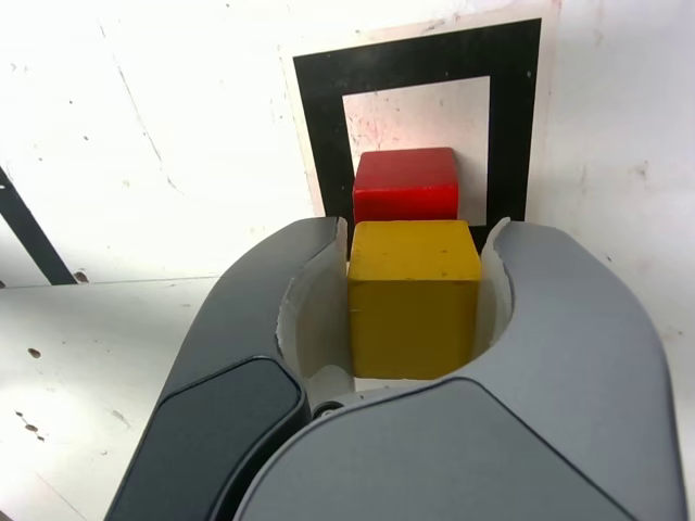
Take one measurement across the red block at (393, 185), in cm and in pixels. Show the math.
Physical size ~ 4.0 cm
Edge pixels: (353, 187), (458, 183)
Size in the image = sqrt((458 - 353)**2 + (187 - 183)**2) = 105 px
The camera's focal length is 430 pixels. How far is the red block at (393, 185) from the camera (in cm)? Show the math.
Distance from the camera = focal length * physical size / size in the image = 430 * 4.0 / 105 = 16.4 cm
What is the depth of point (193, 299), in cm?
26.4
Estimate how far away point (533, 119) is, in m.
0.18
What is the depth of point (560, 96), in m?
0.17
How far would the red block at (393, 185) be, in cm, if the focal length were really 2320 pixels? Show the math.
Distance from the camera = focal length * physical size / size in the image = 2320 * 4.0 / 105 = 88.4 cm
